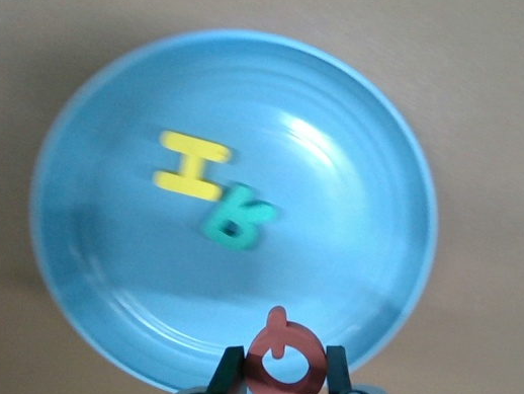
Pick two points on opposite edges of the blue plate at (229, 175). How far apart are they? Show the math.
True size ≈ 19.2 cm
Edges: (32, 230), (431, 182)
Size in pixels = sqrt((431 - 32)^2 + (230 - 182)^2) = 402 px
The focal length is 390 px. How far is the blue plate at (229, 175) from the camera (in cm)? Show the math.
Distance = focal length * true size / size in pixels = 390 * 19.2 / 402 = 18.6 cm
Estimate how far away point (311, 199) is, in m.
0.211
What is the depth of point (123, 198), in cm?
20.0
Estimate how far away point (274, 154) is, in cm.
20.2
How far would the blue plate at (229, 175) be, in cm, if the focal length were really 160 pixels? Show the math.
Distance = focal length * true size / size in pixels = 160 * 19.2 / 402 = 7.6 cm
